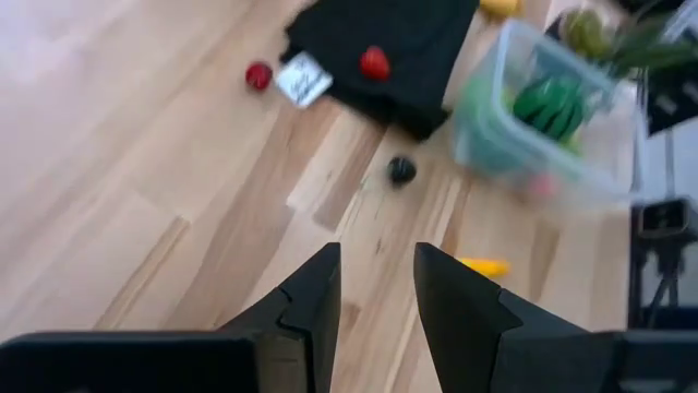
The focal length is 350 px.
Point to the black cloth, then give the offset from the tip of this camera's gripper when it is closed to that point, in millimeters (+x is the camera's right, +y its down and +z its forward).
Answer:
[406,49], offset (45, -169, 243)

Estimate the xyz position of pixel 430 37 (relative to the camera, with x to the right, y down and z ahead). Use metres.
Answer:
(0.083, -0.170, 0.370)

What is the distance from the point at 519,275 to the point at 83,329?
1.105 feet

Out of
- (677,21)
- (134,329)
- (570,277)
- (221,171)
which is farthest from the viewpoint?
(677,21)

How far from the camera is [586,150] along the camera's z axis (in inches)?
14.69

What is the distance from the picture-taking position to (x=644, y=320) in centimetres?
37.2

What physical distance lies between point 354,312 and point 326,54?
8.79 inches

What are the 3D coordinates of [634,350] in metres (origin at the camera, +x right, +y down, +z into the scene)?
(0.029, 0.015, 0.035)

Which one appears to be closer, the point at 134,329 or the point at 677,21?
the point at 134,329

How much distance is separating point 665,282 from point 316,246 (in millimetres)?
382

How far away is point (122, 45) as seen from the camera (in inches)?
10.13

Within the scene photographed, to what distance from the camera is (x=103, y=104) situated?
24.0 cm

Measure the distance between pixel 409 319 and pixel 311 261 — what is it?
208 mm

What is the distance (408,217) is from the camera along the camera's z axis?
0.304 metres

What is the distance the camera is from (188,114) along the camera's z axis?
0.260 m

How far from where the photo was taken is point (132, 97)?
0.248 meters

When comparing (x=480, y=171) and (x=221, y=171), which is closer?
(x=221, y=171)

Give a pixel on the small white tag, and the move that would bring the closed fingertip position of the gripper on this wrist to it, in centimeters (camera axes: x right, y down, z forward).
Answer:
(302, 80), offset (-5.2, -12.2, 19.4)

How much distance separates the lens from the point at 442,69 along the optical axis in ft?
1.157
